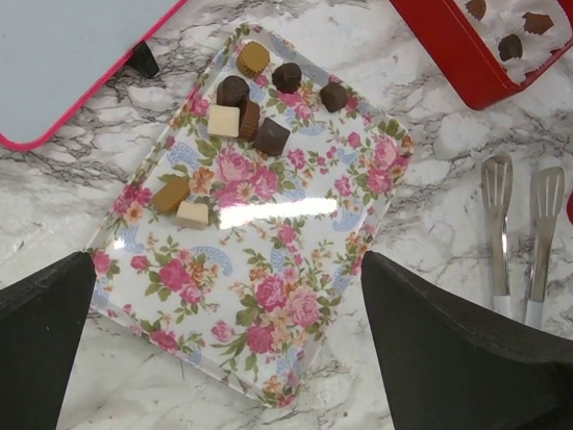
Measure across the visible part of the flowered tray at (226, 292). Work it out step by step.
True size ≈ 29.5 cm
Edge pixels: (174, 353), (330, 75)
Size in the image = √((330 - 174)² + (353 - 75)²) = 319 px
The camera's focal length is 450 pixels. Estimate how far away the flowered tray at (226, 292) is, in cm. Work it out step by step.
Distance = focal length · true size / size in the image = 450 · 29.5 / 319 = 41.6 cm
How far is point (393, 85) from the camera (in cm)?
47.9
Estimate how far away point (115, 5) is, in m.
0.35
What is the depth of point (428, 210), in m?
0.47
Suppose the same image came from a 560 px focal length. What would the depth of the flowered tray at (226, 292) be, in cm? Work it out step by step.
Distance = focal length · true size / size in the image = 560 · 29.5 / 319 = 51.8 cm
